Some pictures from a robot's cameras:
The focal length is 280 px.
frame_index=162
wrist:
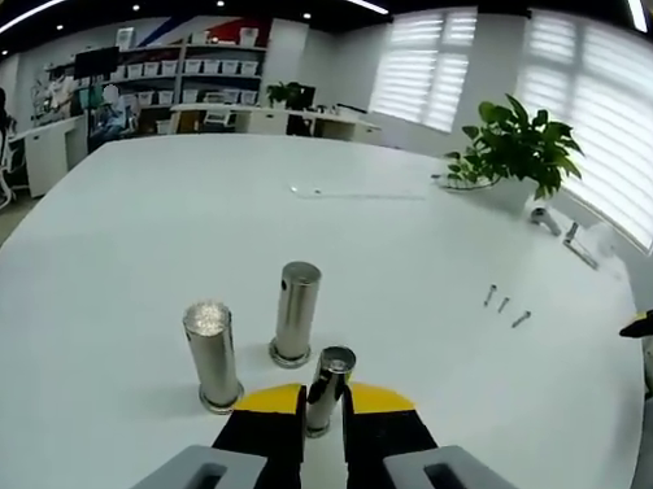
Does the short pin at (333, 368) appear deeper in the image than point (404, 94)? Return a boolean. false
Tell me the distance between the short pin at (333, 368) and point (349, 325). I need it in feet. 0.3 ft
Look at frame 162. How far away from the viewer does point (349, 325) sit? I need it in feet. 0.6 ft
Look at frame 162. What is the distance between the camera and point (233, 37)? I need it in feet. 11.8 ft
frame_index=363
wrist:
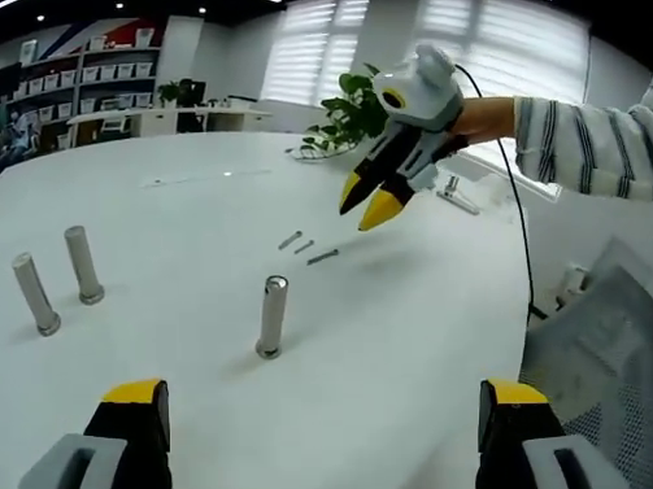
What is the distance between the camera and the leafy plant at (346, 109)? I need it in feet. 2.5 ft
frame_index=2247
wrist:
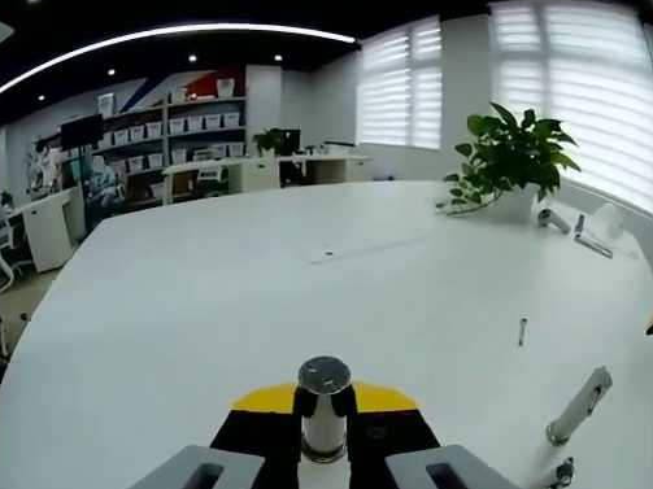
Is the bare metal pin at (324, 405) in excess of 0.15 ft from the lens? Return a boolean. true
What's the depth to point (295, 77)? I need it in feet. 16.0 ft
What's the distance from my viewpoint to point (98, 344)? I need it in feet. 0.7 ft
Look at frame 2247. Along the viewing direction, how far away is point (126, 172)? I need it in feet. 12.3 ft
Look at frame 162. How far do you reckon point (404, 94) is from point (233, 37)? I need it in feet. 10.3 ft
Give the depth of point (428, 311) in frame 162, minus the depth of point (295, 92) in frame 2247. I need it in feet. -15.5 ft
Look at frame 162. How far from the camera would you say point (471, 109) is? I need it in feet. 7.8 ft
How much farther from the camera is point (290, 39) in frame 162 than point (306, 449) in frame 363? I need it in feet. 13.1 ft
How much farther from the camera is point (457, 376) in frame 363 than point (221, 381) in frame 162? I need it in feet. 0.3 ft
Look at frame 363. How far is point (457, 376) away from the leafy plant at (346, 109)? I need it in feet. 2.6 ft
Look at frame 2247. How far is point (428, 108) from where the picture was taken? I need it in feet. 9.3 ft
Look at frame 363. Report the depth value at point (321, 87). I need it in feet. 10.0 ft
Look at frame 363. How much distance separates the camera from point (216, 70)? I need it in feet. 14.1 ft
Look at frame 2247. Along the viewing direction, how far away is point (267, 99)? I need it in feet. 15.4 ft
